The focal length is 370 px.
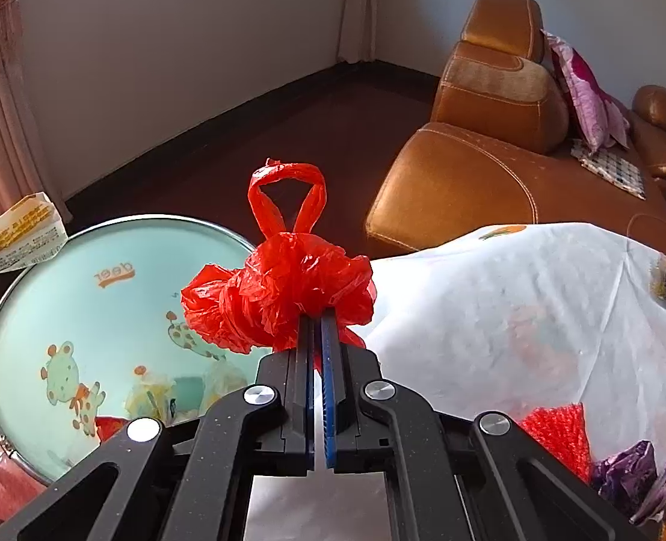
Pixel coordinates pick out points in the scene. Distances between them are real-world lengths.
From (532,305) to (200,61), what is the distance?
1.476 metres

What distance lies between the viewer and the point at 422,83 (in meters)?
2.317

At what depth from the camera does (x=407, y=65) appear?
2.292 meters

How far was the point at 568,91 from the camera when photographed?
3.395ft

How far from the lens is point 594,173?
0.936 meters

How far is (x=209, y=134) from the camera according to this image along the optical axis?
1.489 m

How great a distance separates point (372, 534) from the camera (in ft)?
0.422

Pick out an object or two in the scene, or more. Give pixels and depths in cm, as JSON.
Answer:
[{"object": "basin", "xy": [15, 309], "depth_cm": 19.8}, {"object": "brown leather sofa", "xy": [472, 171], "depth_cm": 81.3}, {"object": "worktop", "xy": [526, 315], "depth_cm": 22.9}, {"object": "knotted red plastic bag", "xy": [283, 291], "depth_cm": 11.3}]

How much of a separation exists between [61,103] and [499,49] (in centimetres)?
141.4

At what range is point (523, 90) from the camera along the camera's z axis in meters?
0.905

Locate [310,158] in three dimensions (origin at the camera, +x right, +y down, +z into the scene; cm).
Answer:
(-9.5, -48.6, 156.7)

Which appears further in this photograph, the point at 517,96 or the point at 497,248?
the point at 517,96

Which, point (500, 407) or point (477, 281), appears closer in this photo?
point (500, 407)

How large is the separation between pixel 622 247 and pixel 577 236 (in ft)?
0.216

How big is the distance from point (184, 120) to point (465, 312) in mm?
1444

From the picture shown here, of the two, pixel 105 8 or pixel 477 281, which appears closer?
pixel 477 281

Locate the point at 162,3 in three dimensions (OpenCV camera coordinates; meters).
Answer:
(-0.578, -0.900, 0.929)

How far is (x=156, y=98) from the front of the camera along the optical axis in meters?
1.149
